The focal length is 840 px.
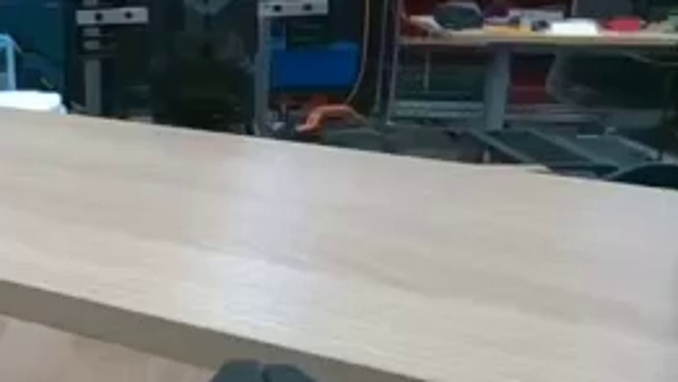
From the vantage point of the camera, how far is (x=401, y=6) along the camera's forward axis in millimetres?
2895

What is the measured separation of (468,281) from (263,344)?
0.232 ft

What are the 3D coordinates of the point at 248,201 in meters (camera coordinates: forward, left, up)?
(0.302, 0.034, -0.004)

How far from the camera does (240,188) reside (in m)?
0.320

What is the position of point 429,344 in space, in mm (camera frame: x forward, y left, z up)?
(205, -21, -37)

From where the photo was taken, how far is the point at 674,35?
2598mm

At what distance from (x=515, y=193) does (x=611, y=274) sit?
0.080 meters

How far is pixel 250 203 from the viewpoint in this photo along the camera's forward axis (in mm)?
302

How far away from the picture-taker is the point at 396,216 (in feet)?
0.973

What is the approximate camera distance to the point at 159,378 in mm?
464

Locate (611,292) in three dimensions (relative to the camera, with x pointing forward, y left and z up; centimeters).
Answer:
(24.6, -7.4, -2.9)

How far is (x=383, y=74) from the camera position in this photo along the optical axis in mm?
3144

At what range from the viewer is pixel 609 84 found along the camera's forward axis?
117.61 inches

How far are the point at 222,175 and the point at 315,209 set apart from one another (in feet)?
0.174

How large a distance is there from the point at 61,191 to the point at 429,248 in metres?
0.136

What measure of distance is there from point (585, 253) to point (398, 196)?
7.3cm

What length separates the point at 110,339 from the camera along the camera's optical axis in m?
0.213
